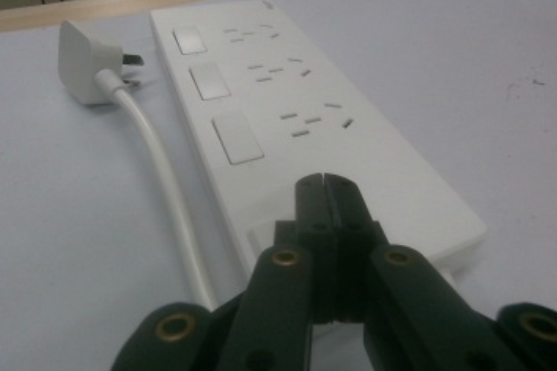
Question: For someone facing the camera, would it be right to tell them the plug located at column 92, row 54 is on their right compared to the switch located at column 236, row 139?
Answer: yes

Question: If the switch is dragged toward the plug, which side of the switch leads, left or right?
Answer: left

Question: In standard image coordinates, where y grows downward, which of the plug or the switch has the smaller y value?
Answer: the plug

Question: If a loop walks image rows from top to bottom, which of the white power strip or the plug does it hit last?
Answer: the white power strip

